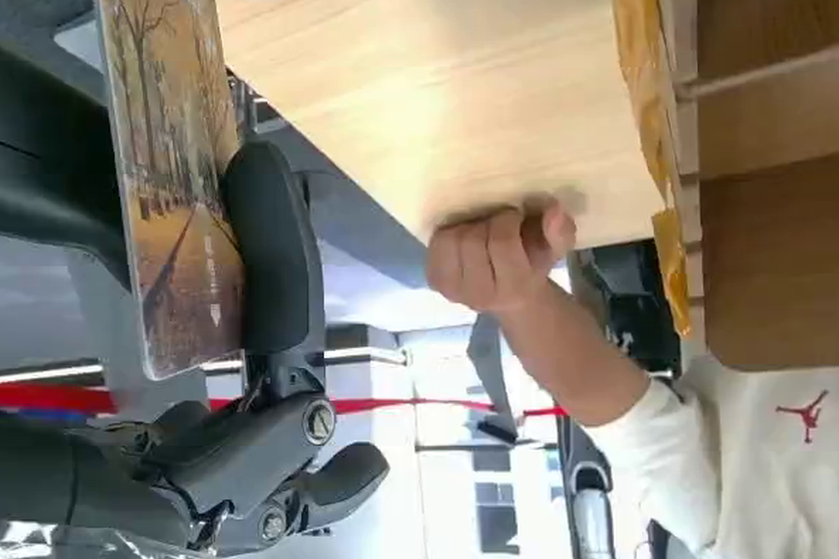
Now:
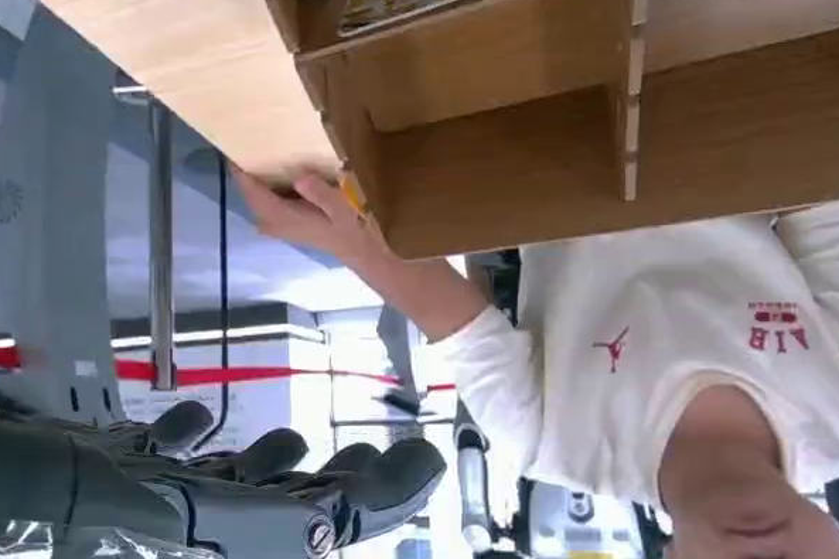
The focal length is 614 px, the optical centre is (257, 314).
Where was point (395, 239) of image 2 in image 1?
[719, 336]
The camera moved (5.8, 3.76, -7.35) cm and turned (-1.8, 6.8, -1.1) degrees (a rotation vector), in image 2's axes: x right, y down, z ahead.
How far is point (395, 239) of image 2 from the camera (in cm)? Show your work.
Same point in image 1: (719, 336)
Lens distortion: small
Without the rotation = (719, 336) rotated by (1.8, -6.8, 1.1) degrees = (613, 323)
Shift in x = 613 - 395 = 218 px
Pixels from centre = 613 - 257 = 356 px
Depth = (focal length * move right - pixels from centre * move ahead) / shift = (614 * 5.8 - 356 * (-7.35)) / 218 = (3561.2 - (-2616.6)) / 218 = 6177.8 / 218 = 28.3 cm
